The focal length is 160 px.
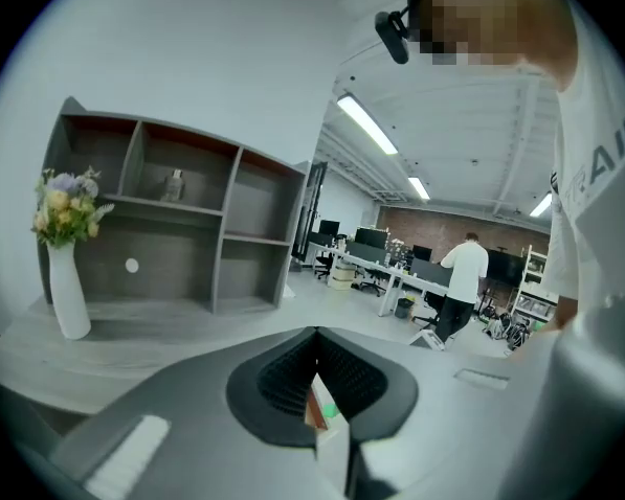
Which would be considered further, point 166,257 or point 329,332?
point 166,257

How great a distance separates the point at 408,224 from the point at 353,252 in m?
2.829

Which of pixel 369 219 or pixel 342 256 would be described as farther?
pixel 369 219

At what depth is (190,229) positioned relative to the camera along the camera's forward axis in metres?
0.459

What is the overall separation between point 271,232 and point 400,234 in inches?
188.81

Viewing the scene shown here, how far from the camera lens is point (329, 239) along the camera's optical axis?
10.457 ft

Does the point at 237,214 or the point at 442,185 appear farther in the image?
the point at 442,185

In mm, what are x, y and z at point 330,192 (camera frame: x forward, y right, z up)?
(3739, 436, 1409)

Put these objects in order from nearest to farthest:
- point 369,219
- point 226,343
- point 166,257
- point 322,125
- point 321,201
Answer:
1. point 226,343
2. point 166,257
3. point 322,125
4. point 321,201
5. point 369,219

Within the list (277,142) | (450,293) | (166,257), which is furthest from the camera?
(450,293)

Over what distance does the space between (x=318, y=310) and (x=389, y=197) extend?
4.013 meters

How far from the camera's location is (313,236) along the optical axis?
11.462 feet

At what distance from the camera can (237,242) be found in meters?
0.574

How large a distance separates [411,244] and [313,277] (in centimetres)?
312.1

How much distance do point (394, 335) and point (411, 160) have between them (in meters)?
3.022

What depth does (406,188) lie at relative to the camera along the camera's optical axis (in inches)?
145.30

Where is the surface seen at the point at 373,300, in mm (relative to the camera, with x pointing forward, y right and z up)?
(2798, 1146, -964)

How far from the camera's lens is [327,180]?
141.41 inches

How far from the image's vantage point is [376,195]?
4305mm

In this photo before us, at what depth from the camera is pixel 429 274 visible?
68.57 inches

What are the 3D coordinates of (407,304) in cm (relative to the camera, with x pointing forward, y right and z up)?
(214.9, 146.9, -85.3)

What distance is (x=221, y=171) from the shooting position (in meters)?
0.473

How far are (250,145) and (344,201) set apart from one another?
12.626ft
